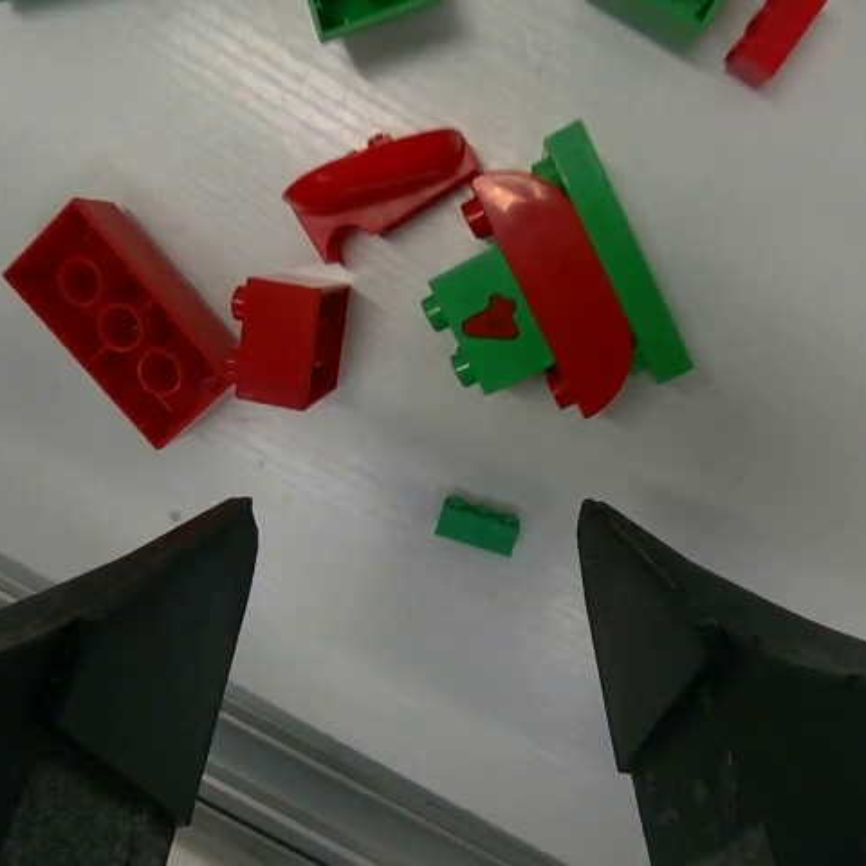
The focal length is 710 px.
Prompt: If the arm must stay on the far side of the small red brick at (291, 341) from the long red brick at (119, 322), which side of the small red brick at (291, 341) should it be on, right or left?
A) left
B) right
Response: B

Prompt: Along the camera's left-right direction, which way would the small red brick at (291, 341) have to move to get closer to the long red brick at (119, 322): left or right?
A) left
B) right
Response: A

